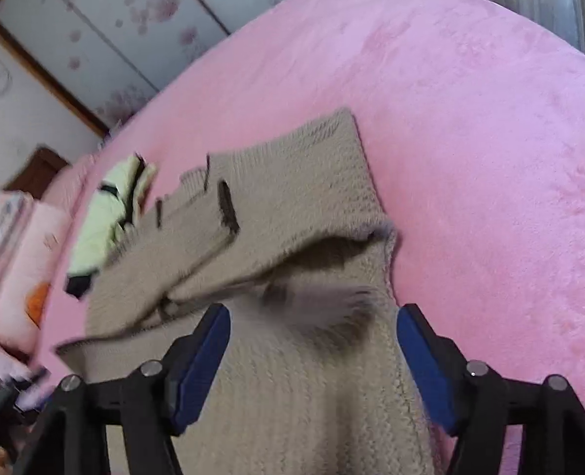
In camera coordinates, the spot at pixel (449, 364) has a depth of 2.8 inches.
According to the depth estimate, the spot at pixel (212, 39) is 66.5 inches from the camera.
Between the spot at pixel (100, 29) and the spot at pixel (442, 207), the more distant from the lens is the spot at pixel (100, 29).
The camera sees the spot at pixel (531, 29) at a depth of 8.7 inches.
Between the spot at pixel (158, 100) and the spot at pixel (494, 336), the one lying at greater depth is the spot at pixel (158, 100).
